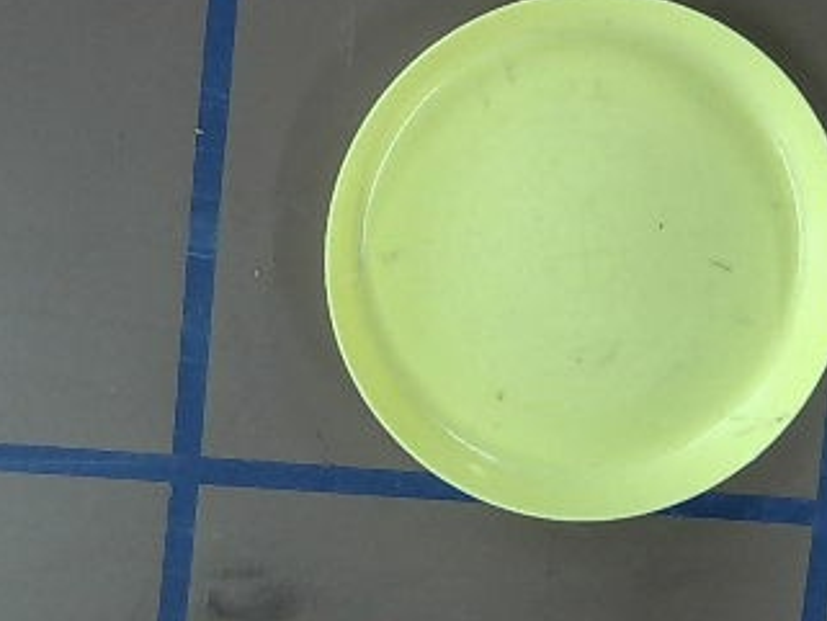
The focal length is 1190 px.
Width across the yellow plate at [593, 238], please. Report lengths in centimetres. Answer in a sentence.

Side to side, the width of the yellow plate at [593, 238] is about 18.7 cm.

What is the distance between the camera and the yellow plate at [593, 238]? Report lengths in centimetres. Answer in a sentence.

Along the camera's viewing axis, the yellow plate at [593, 238] is 42.7 cm out.

